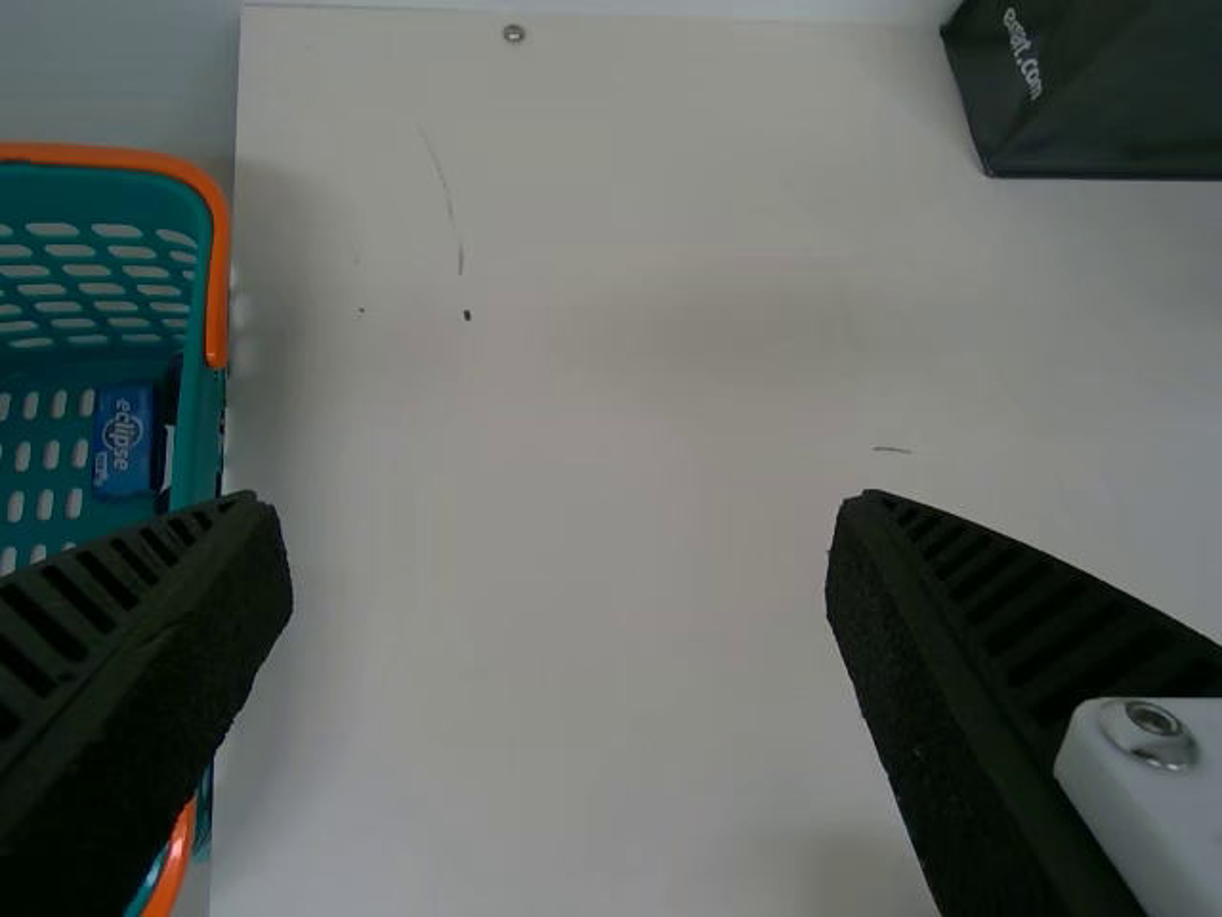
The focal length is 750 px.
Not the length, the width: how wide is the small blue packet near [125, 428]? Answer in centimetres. 4.0 centimetres
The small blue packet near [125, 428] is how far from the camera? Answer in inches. 19.1 inches
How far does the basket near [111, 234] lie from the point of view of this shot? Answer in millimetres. 415 millimetres
